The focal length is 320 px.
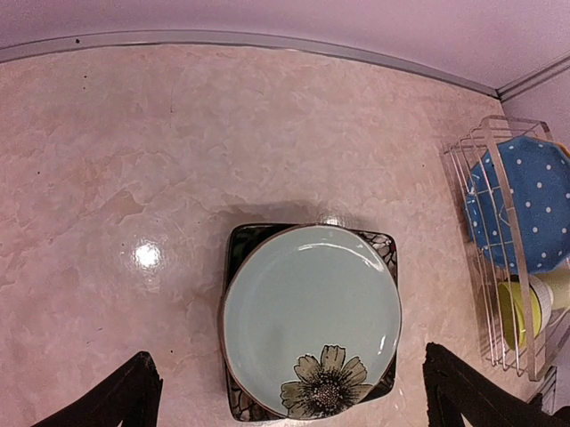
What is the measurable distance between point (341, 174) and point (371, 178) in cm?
4.5

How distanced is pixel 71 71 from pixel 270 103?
0.236 m

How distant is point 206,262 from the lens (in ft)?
0.953

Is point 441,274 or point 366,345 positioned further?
point 441,274

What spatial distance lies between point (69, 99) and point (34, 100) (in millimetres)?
44

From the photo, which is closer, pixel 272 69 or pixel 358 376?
pixel 358 376

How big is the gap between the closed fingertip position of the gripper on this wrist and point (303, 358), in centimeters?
21.5

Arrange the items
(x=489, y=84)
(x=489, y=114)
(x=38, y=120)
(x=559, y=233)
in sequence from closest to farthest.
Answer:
(x=38, y=120) → (x=559, y=233) → (x=489, y=114) → (x=489, y=84)

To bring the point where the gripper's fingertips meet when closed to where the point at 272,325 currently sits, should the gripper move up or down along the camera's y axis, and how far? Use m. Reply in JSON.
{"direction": "down", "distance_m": 0.056}

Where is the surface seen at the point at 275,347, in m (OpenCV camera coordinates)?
(-0.010, 0.129, 0.287)

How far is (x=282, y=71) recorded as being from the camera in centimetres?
36.9

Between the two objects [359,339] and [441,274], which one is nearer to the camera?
[359,339]

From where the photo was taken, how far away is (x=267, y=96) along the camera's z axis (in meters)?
0.353

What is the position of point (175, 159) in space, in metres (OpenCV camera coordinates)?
(-0.110, -0.054, 0.298)

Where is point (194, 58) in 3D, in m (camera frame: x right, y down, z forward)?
(-0.107, -0.182, 0.326)

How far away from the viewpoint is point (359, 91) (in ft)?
1.350

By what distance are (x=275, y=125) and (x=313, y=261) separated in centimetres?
15.7

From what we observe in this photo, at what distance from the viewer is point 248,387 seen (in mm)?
248

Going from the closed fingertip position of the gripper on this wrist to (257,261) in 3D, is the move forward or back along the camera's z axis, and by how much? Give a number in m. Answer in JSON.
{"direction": "forward", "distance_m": 0.180}

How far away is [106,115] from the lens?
10.92 inches

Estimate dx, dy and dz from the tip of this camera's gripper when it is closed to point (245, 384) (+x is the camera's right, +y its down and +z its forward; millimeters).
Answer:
(-37, 99, 153)

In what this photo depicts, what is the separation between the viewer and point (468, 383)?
0.215 feet

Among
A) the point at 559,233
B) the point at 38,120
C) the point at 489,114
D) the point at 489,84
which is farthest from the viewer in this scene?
the point at 489,84

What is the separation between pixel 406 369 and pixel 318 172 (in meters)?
0.277

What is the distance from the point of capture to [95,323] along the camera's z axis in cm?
23.9

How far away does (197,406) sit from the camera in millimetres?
257

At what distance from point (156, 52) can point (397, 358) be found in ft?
1.550
